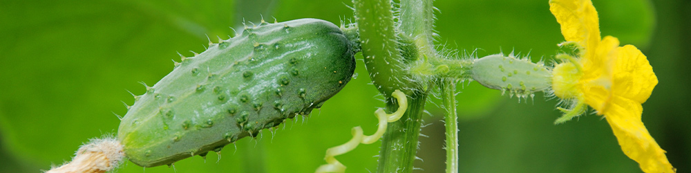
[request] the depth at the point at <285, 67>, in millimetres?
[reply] approx. 231mm
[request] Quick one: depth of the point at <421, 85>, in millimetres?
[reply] approx. 235mm
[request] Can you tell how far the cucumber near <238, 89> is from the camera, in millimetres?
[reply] approx. 226mm
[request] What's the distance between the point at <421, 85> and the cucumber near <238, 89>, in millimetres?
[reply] approx. 46mm
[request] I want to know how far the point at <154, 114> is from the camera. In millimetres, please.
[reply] approx. 227mm
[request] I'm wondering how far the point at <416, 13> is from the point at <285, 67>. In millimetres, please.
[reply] approx. 36mm
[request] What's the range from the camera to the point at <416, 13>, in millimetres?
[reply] approx. 235mm
